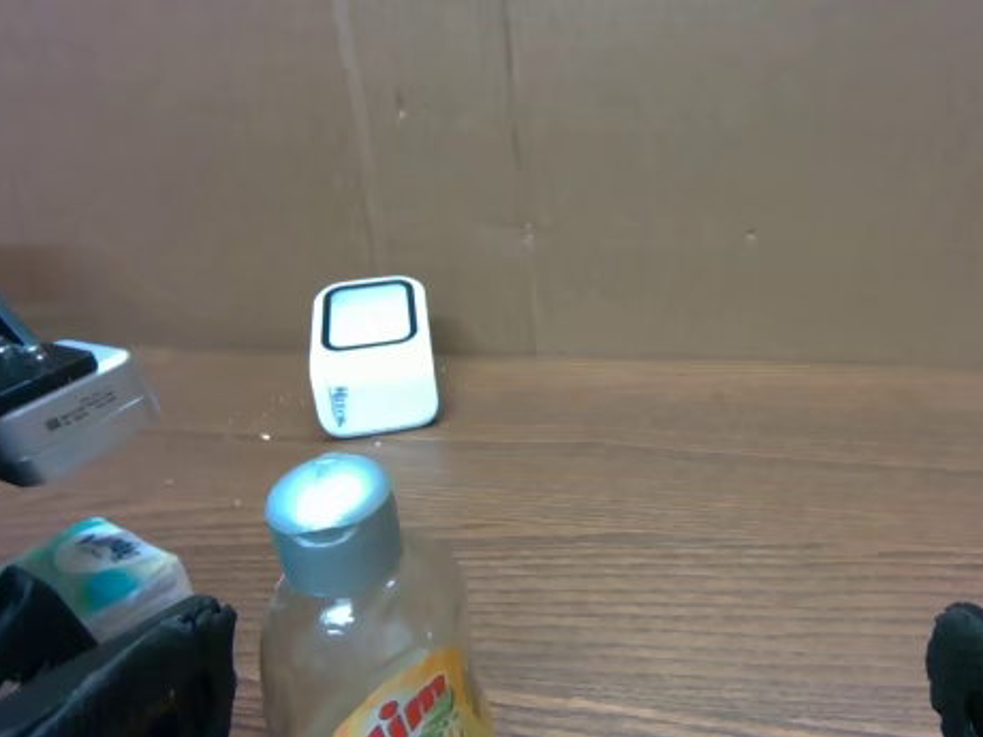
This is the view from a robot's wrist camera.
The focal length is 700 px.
To be placed on the pale green packet, does the bottle have to go down or up in the frame?
up
Is the bottle to the right of the fingers? Return a boolean.
false
So to get the white barcode scanner to the pale green packet, are we moving it closer to the camera or farther from the camera?
closer
Does the hand show up to the right of the pale green packet in the frame? Return a boolean.
true
